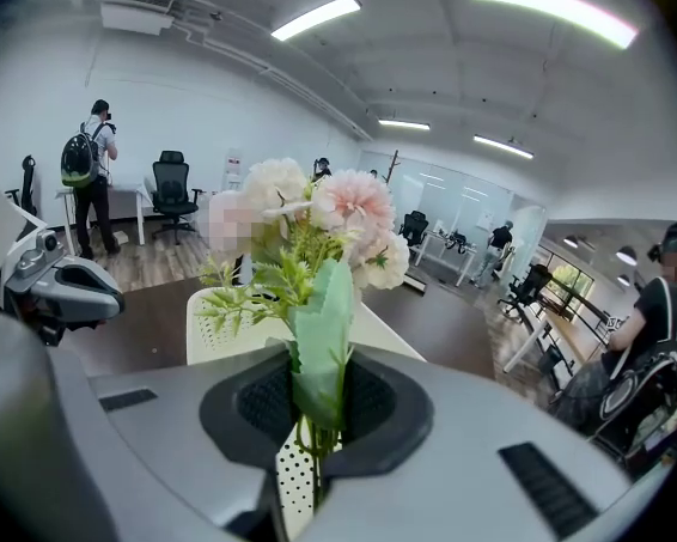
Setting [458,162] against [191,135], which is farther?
[458,162]

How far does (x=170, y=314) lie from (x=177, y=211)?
2.32 m

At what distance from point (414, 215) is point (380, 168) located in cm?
229.3

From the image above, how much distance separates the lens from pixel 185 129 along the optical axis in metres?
1.77

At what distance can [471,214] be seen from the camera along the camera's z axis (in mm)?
3818

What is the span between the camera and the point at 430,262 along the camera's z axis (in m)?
4.20

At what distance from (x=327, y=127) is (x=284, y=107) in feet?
4.38

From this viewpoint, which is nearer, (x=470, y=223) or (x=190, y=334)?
(x=190, y=334)

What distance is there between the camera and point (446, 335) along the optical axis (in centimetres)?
53.5

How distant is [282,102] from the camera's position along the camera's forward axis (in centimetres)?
265.9

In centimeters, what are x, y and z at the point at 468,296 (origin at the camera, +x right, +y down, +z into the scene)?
(243.1, 50.5, 303.8)

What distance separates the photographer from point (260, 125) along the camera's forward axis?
2619mm

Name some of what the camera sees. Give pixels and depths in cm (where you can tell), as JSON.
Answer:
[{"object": "green stems", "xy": [319, 390], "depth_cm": 8.3}, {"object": "blooms", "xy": [319, 219]}]

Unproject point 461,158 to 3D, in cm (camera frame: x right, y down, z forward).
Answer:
(313.5, -272.7, 358.5)

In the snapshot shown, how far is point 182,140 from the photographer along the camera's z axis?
5.957ft

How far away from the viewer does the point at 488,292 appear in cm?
355.5

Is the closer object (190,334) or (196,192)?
(190,334)

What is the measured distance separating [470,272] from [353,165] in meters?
4.53
